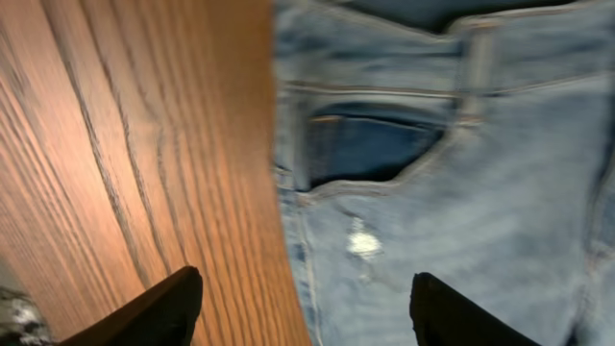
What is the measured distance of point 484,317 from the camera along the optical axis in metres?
0.07

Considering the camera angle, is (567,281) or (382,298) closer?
(382,298)

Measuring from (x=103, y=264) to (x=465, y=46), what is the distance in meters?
0.24

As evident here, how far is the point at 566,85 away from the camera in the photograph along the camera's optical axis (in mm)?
182

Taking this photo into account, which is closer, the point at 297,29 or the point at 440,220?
the point at 297,29

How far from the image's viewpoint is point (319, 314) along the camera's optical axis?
0.23 meters

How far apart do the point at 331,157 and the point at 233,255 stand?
8.8 centimetres

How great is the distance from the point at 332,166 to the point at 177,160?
0.09m

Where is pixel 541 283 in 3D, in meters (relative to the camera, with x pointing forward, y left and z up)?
(0.247, -0.186, -0.087)

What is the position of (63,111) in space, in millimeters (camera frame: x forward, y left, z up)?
(151, 120, 30)

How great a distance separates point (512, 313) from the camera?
0.26 meters

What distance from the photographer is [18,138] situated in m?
0.15

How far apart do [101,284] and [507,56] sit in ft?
0.90

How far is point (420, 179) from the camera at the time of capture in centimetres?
19.4

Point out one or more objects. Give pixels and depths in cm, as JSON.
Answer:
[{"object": "dark pocket", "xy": [370, 149], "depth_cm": 18.2}, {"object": "jeans", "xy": [480, 221], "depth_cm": 21.4}]

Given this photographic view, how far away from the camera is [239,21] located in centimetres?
14.7

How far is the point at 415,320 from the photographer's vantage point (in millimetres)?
93

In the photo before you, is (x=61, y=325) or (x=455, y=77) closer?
(x=455, y=77)
